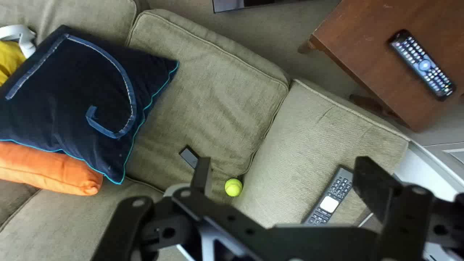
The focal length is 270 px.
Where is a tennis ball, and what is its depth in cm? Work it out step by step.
Position in the image: (233, 187)
Opposite edges: (233, 178), (233, 197)
Span in the image = 197 - 178 = 19 px
Actual span ~ 4.3 cm
Depth = focal length * actual span / span in the image = 270 * 4.3 / 19 = 61.1 cm
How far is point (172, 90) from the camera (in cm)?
59.5
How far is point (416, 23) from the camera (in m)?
0.437
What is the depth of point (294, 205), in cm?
53.0
